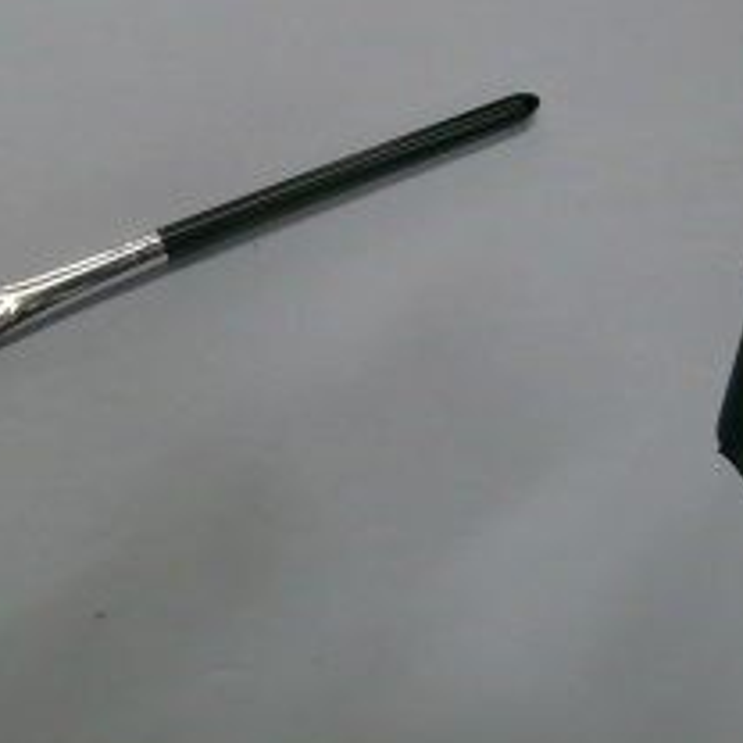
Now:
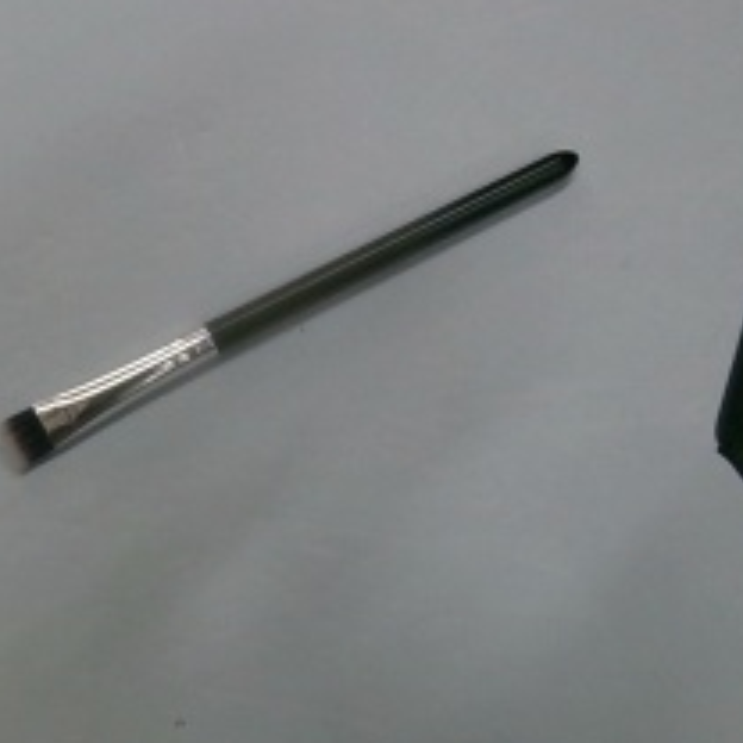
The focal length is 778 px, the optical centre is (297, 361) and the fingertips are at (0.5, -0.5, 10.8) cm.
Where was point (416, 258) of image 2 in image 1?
[373, 185]
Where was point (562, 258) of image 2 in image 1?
[519, 192]
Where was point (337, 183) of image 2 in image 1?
[299, 111]
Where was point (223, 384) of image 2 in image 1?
[172, 292]
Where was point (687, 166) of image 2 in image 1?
[648, 116]
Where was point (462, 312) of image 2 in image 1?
[416, 236]
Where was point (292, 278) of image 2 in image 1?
[247, 193]
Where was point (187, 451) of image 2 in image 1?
[128, 351]
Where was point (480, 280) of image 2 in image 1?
[436, 207]
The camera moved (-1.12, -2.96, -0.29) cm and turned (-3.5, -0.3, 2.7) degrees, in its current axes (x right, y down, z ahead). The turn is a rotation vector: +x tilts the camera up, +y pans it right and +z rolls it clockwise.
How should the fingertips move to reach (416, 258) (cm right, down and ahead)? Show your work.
Same point in image 1: (373, 185)
Lens distortion: small
Without the rotation = (373, 185) rotated by (3.5, 0.3, -2.7) degrees = (369, 131)
Disparity in y = 131 - 258 = -127 px
Pixels from centre = 131 - 361 = -230 px
Depth = (focal length * move down - pixels from centre * move ahead) / disparity = (778 * (-2.96) - (-230) * (-0.29)) / (-127) = (-2302.88 - 66.7) / (-127) = -2369.58 / (-127) = 18.7 cm
Right of the camera = (x - centre x) * depth / focal length = (416 - 297) * 18.7 / 778 = 2.9 cm
Down from the camera = (y - centre y) * depth / focal length = (258 - 361) * 18.7 / 778 = -2.5 cm
Offset = (right, down, depth) - fingertips = (2.9, -2.5, 18.7) - (0.5, -0.5, 10.8) = (2.4, -2.0, 7.9) cm
Between the fingers? no
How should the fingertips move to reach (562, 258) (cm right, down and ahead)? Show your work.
Same point in image 1: (519, 192)
Lens distortion: small
Without the rotation = (519, 192) rotated by (3.5, 0.3, -2.7) degrees = (517, 131)
Disparity in y = 131 - 258 = -127 px
Pixels from centre = 131 - 361 = -230 px
Depth = (focal length * move down - pixels from centre * move ahead) / disparity = (778 * (-2.96) - (-230) * (-0.29)) / (-127) = (-2302.88 - 66.7) / (-127) = -2369.58 / (-127) = 18.7 cm
Right of the camera = (x - centre x) * depth / focal length = (562 - 297) * 18.7 / 778 = 6.4 cm
Down from the camera = (y - centre y) * depth / focal length = (258 - 361) * 18.7 / 778 = -2.5 cm
Offset = (right, down, depth) - fingertips = (6.4, -2.5, 18.7) - (0.5, -0.5, 10.8) = (5.9, -2.0, 7.9) cm
Between the fingers? no
